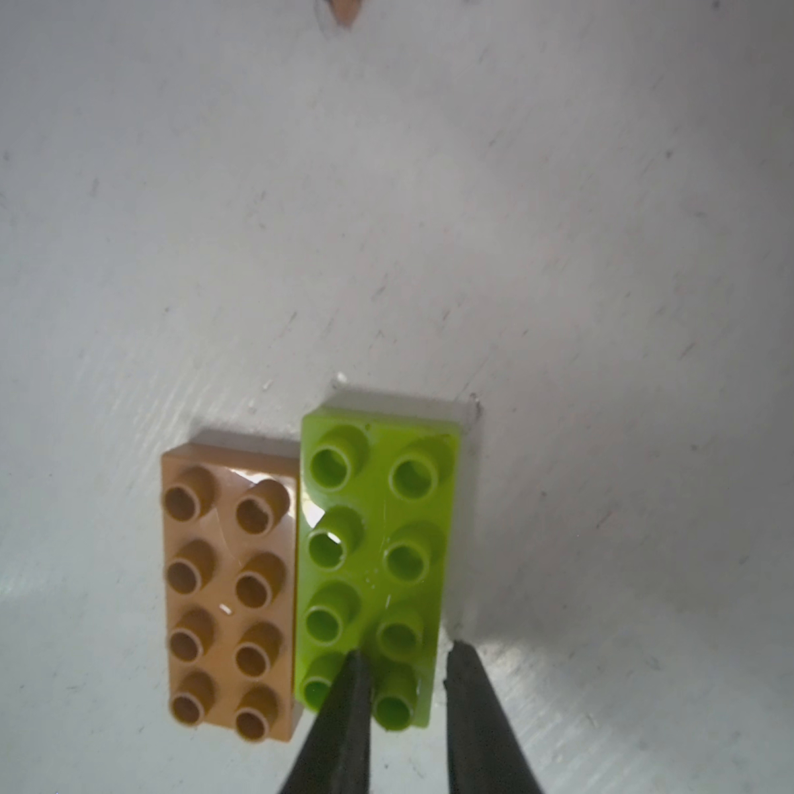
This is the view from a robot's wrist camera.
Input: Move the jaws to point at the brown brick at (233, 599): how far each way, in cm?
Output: 3.2 cm left / 1.0 cm up
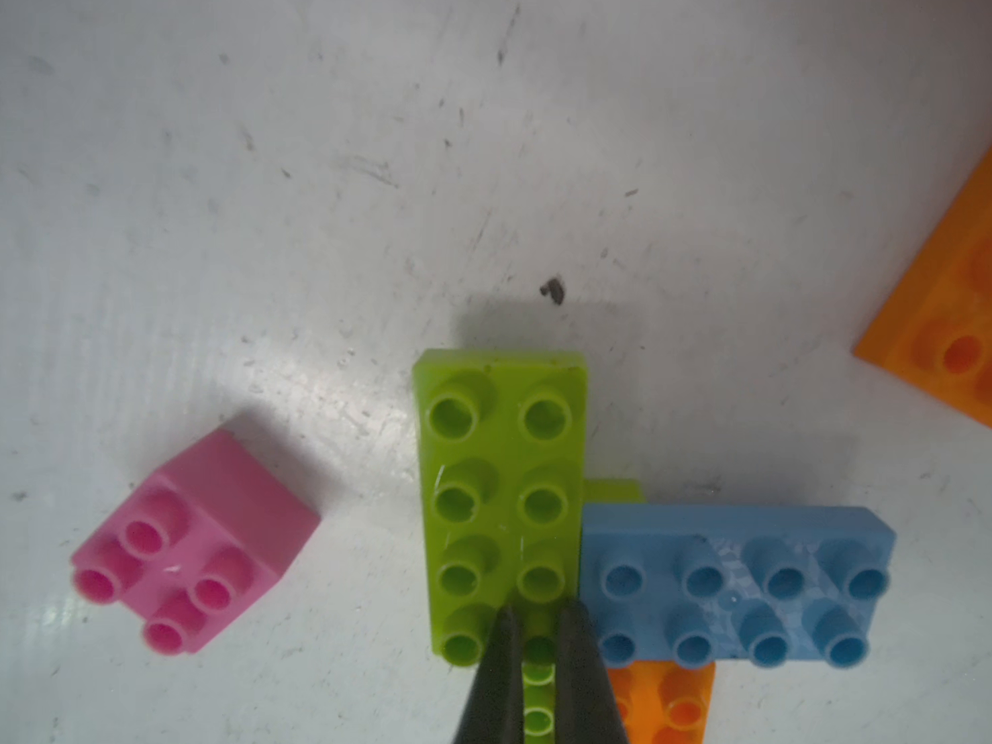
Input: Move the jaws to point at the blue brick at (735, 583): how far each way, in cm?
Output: 4.3 cm right / 1.1 cm up
